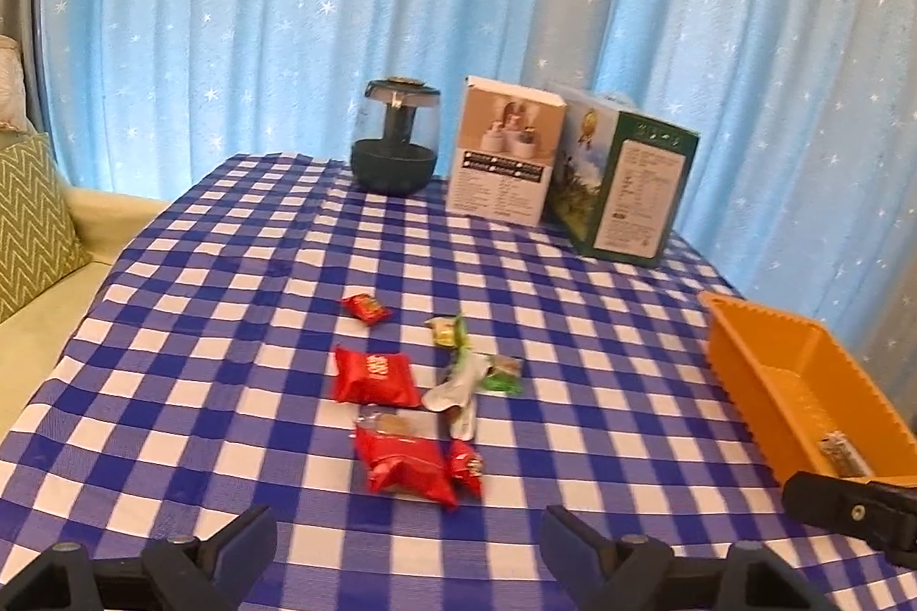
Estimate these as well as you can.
A grasp on the red snack packet at <366, 376> requires a jaw opening of about 3.5cm.
At its longest, the red snack packet at <366, 376> measures roughly 5.6cm.
Comparing the green box and the red snack packet at <366, 376>, the more distant object is the green box.
A straight line from the red snack packet at <366, 376> to the orange tray at <792, 382> would be 50.5cm long.
